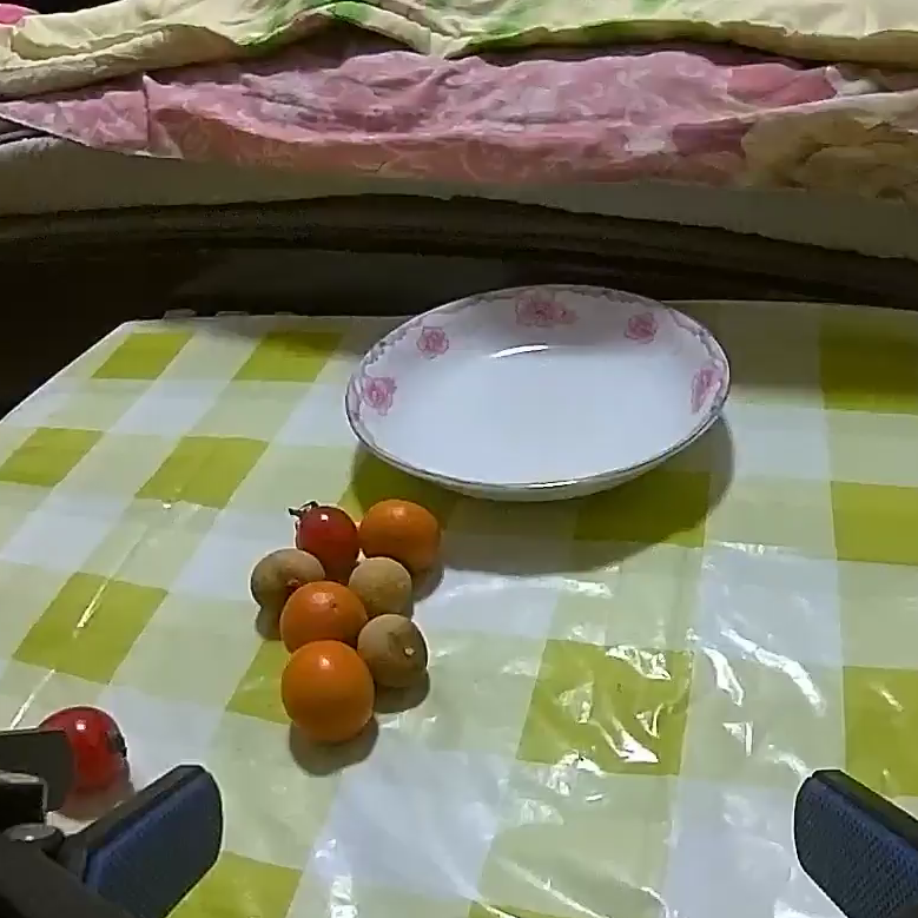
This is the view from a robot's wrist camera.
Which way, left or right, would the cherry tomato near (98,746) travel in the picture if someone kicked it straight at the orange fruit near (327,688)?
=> right
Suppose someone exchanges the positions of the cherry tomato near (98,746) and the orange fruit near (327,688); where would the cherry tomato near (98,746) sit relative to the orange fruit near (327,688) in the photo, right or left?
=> right
